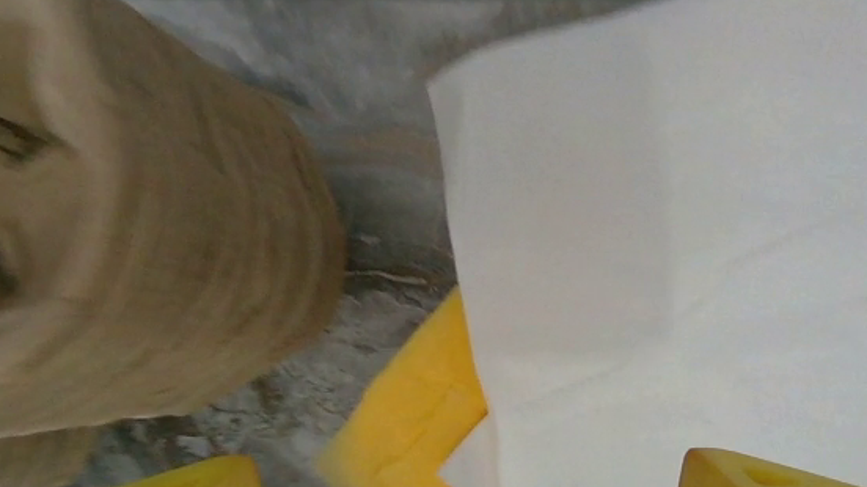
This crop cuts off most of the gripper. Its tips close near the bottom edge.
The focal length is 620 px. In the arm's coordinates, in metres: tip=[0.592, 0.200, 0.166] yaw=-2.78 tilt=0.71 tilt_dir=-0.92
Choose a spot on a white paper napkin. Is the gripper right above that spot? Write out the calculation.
White paper napkin: pixel (707, 183)
Spot straight below the gripper: (530, 447)
Gap right in the image ≈ 0.050 m
Gap up in the image ≈ 0.067 m
Image right, in the arm's axes = (cos(yaw), sin(yaw)) = (cos(-2.78), sin(-2.78)) = (-0.935, -0.354)
Image up, in the arm's axes = (-sin(yaw), cos(yaw)) = (0.354, -0.935)
Move = gap right × image right + gap up × image up = 0.050 × (-0.935, -0.354) + 0.067 × (0.354, -0.935) = (-0.023, -0.080) m
Goal = tip + move = (0.592, 0.200) + (-0.023, -0.080) = (0.569, 0.120) m
Length of the move = √((-0.023)² + (-0.080)²) = 0.083 m
Lined up (within 0.02 m)? 0.083 ≥ 0.02, so no
